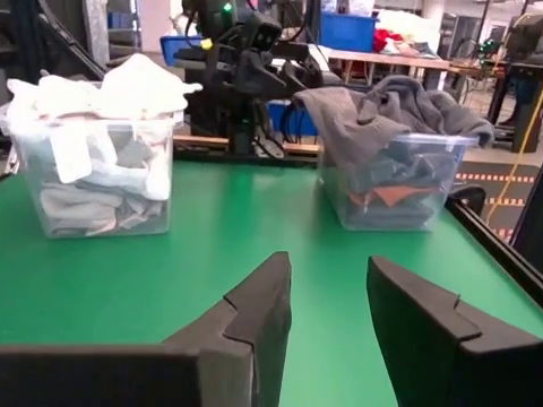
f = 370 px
how far away is point <198, 328> from the camera in this shot 6 centimeters.
Point <439, 69> is how far from the camera? 242 centimeters.
How far would I have to move to get from point <103, 117> to point <217, 213> in a straight line? 21 centimeters.
Point <144, 294> is how far from the camera? 37 centimeters.
